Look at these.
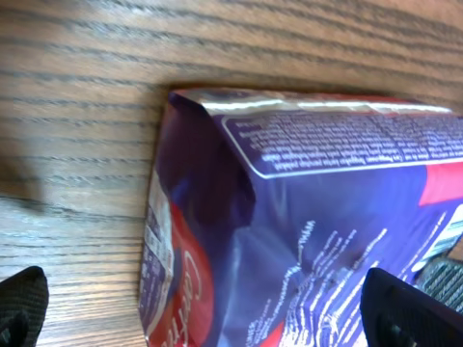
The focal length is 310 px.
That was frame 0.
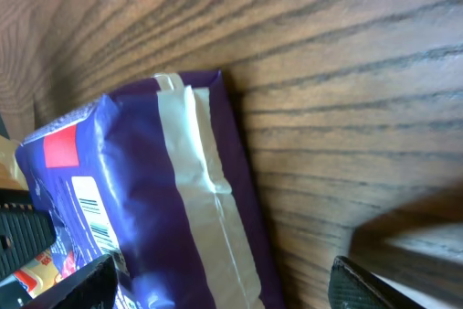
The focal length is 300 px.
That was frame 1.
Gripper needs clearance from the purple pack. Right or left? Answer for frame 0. left
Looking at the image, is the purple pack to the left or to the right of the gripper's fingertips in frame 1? left
